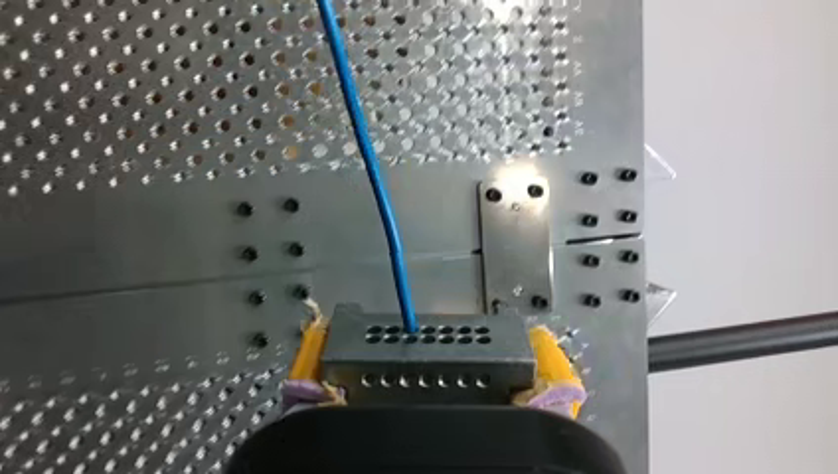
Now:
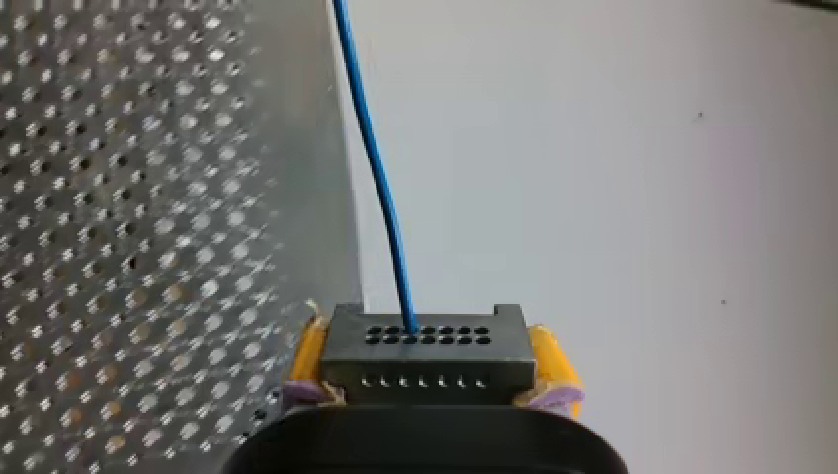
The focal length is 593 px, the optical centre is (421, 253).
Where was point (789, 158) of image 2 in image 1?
out of view
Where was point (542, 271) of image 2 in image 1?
[796, 33]
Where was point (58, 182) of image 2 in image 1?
out of view
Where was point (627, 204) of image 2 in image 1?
out of view
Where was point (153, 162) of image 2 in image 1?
out of view
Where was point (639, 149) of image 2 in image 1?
out of view
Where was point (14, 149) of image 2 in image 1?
out of view
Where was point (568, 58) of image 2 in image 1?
out of view
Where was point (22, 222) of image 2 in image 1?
out of view
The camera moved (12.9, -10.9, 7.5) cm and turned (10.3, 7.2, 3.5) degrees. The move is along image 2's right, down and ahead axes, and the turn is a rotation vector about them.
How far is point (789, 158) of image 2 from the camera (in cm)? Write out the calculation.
Same point in image 1: out of view, so can't triangulate
Depth ≈ 50.1 cm
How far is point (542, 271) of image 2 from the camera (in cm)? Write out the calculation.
Same point in image 1: (796, 33)
Lens distortion: small
Corrected for the turn = (796, 33) rotated by (-10.3, -7.2, -3.5) degrees = (675, 140)
Disparity in x = 675 − 542 = 133 px
Pixels from centre = 675 − 421 = 254 px
Depth = (focal length × move right − pixels from centre × move ahead) ÷ disparity = (593 × 12.9 − 254 × 7.5) ÷ 133 = (7649.7 − 1905) ÷ 133 = 5744.7 ÷ 133 = 43.2 cm
